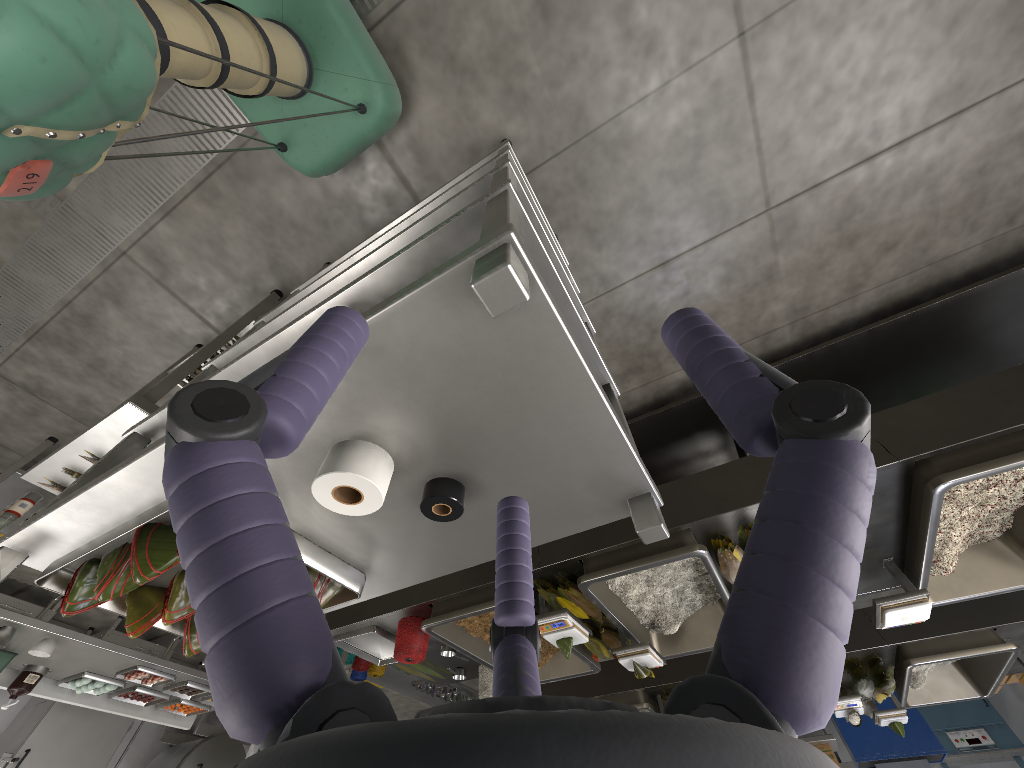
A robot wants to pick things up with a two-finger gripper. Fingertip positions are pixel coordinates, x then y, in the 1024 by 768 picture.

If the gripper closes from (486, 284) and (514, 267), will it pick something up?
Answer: No

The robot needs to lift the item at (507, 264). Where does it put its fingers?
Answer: [[470, 293], [532, 259]]

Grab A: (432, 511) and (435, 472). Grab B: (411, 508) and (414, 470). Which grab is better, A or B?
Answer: A

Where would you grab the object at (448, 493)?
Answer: [[415, 489], [473, 496]]

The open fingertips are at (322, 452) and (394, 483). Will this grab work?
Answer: Yes

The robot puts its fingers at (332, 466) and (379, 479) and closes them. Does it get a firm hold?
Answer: No

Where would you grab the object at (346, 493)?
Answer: [[317, 461], [393, 484]]

